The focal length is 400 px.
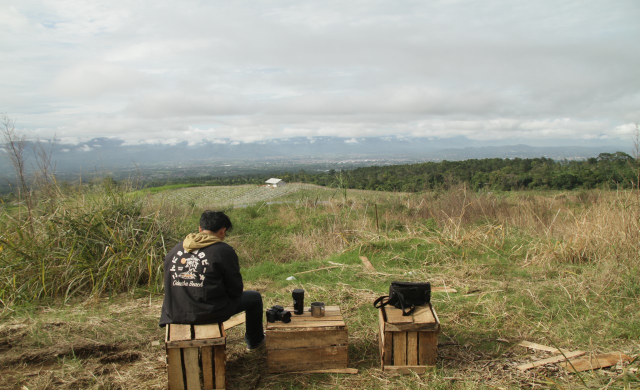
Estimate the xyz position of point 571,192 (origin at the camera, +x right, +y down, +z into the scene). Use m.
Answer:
(9.44, -0.10, 15.06)

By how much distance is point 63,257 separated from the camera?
18.7 ft

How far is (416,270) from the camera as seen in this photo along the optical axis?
21.3 ft

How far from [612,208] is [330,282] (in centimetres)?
501

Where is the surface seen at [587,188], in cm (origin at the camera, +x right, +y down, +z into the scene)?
(1028, -26, 1542)

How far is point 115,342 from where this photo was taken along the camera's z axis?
4.08 metres

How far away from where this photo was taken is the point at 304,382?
3379mm

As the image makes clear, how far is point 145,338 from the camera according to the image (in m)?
4.20

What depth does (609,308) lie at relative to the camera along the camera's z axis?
447 centimetres

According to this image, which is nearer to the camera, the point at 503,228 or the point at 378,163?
the point at 503,228

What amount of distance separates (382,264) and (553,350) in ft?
11.7

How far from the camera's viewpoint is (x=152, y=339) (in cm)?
419

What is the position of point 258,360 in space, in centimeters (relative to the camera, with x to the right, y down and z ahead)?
(-58, 156, 378)

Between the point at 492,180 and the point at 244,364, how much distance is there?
1549 centimetres

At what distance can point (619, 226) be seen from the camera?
582 cm

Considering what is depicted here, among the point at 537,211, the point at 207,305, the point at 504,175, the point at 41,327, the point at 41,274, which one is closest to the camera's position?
the point at 207,305

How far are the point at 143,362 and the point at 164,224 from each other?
10.9 feet

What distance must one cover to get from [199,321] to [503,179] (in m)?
16.6

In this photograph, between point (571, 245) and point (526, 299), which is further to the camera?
point (571, 245)

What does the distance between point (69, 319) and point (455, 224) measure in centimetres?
742

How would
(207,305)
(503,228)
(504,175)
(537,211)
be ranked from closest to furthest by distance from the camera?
(207,305)
(503,228)
(537,211)
(504,175)

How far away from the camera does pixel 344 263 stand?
7207 millimetres

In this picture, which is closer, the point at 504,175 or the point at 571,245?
the point at 571,245
